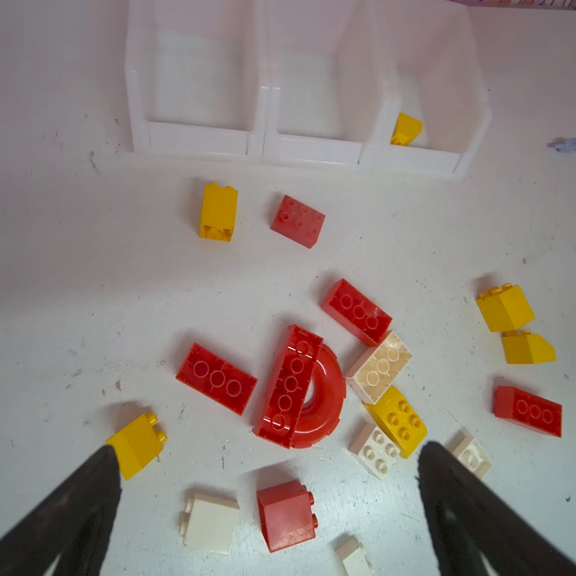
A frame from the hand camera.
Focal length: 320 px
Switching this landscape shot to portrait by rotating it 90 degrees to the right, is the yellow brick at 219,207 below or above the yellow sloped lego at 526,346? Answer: Above
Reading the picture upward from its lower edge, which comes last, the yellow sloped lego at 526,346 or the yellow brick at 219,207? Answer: The yellow brick
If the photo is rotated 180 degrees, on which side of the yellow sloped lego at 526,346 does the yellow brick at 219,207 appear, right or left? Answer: Right
